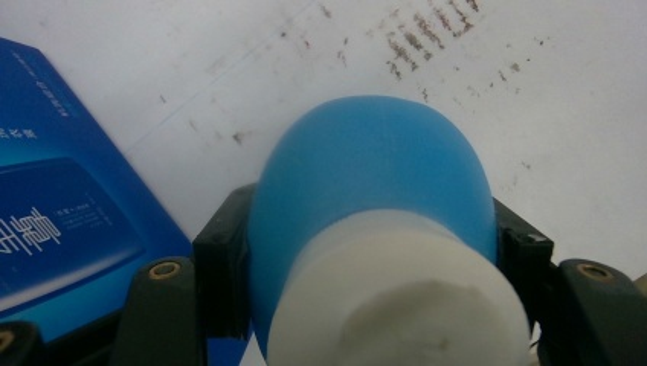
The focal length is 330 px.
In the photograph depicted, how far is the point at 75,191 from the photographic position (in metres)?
0.173

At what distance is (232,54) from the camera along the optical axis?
0.733 feet

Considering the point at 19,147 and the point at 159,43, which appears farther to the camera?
the point at 159,43

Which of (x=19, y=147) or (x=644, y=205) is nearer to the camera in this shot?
(x=19, y=147)

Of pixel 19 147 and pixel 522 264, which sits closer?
pixel 522 264

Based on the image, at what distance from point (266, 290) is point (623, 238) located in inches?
11.24

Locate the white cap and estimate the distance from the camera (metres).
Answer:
(397, 304), 0.052 metres

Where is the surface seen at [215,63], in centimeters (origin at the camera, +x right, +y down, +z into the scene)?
(-7.3, -8.2, 22.4)

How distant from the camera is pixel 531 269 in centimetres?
7.6

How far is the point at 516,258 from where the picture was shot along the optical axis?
7.7cm

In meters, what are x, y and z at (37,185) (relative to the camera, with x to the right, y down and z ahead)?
(-0.135, 0.001, 0.155)

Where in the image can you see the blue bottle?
(370, 176)

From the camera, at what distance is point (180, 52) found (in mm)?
224

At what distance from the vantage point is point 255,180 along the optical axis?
0.237 m

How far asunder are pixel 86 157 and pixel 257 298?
177 mm

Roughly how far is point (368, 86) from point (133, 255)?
0.178m

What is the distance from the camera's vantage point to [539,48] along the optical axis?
22.2 cm

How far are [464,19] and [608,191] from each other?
16.1 cm

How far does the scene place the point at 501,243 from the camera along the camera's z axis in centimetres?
8.6
